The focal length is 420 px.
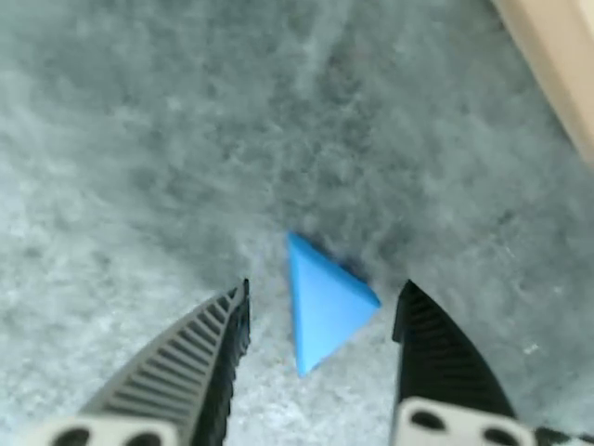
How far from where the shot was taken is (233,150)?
10.1 cm

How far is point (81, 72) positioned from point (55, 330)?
75 millimetres

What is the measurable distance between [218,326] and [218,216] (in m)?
0.03

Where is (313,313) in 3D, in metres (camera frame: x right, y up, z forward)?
(0.005, -0.025, 0.118)

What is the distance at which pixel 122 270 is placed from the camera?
0.376ft

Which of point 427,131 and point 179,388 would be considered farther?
point 427,131

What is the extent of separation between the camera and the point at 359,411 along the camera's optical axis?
0.493 feet

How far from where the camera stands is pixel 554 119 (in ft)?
0.34

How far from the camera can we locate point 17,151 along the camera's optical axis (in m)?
0.10

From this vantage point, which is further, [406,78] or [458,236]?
[458,236]

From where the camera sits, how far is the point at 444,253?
0.12m

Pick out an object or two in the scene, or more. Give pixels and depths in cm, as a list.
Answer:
- light blue triangle (325, 303): 11.7 cm
- tray (558, 55): 8.9 cm

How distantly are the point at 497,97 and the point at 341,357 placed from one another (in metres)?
0.09

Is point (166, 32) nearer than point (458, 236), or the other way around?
point (166, 32)

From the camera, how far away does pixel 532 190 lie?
0.370ft

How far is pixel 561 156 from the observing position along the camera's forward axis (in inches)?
4.28

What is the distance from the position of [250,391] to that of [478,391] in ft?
0.27

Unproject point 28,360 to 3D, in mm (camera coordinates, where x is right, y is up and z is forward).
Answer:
(-81, -41, 127)
